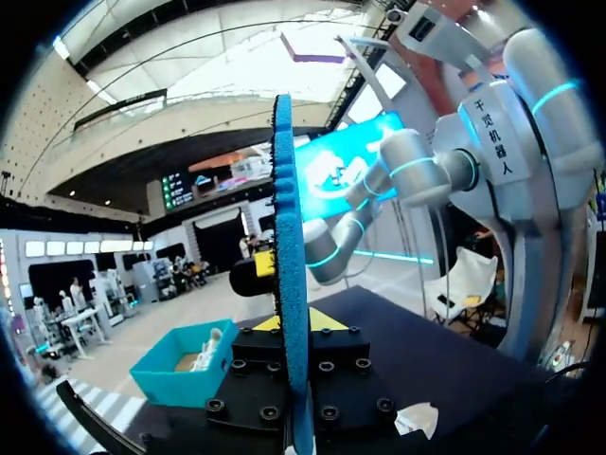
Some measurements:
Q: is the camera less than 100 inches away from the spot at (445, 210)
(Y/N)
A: Y
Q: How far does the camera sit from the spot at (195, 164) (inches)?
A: 242.2 inches
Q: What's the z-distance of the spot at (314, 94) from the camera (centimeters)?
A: 467.0 centimeters
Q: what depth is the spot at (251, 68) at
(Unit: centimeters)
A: 349.1 centimeters
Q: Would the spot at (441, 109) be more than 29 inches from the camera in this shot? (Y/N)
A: Y
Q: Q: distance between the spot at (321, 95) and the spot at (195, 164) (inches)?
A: 188.9 inches
